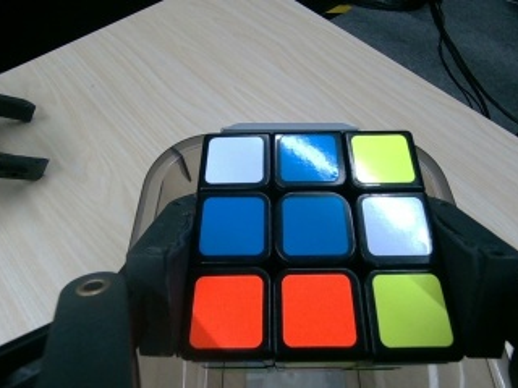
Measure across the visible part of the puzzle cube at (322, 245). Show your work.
Physical size ≈ 6.0 cm
Edge pixels: (322, 131), (322, 366)
Size in pixels = 366 − 131 = 235 px
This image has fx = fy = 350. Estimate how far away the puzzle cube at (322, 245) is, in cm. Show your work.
Distance = focal length × physical size ÷ size in pixels = 350 × 6.0 ÷ 235 = 8.9 cm
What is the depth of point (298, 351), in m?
0.071
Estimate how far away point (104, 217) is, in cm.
32.0
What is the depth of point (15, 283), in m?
0.288
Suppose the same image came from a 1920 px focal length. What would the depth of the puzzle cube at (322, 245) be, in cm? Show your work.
Distance = focal length × physical size ÷ size in pixels = 1920 × 6.0 ÷ 235 = 49.0 cm
